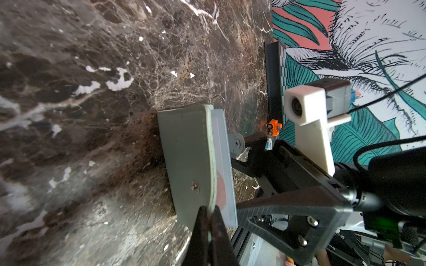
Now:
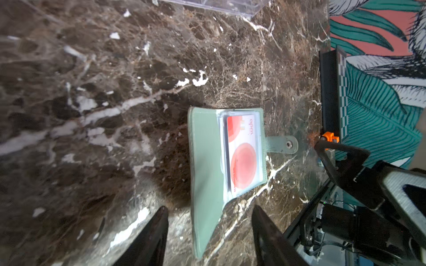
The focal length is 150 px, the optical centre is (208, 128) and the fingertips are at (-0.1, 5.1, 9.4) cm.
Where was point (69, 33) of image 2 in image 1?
out of view
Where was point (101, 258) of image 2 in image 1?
out of view
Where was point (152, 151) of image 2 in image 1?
[37, 203]
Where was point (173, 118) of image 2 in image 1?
[75, 144]
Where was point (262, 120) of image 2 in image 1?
[211, 121]
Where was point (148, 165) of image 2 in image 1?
[29, 228]
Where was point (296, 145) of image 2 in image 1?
[243, 144]
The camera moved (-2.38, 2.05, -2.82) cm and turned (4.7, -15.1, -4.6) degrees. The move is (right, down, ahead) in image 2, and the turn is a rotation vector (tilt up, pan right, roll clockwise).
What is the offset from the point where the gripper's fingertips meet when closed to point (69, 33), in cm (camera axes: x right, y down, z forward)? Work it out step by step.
Match in image 1: out of view, so can't triangulate
Estimated depth ≈ 9.5 cm
Right of the camera ≈ -8.8 cm
Down from the camera ≈ -5.6 cm
From the fingertips = (right, down, depth) - fingertips = (-8.8, -5.6, 9.5) - (-0.1, 5.1, 9.4) = (-8.7, -10.7, 0.1) cm
Between the fingers? no
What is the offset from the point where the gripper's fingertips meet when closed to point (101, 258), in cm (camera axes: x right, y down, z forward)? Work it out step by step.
Match in image 1: out of view, so can't triangulate
Estimated depth ≈ 10.4 cm
Right of the camera ≈ -7.4 cm
Down from the camera ≈ 8.5 cm
From the fingertips = (right, down, depth) - fingertips = (-7.4, 8.5, 10.4) - (-0.1, 5.1, 9.4) = (-7.3, 3.4, 1.0) cm
Between the fingers? no
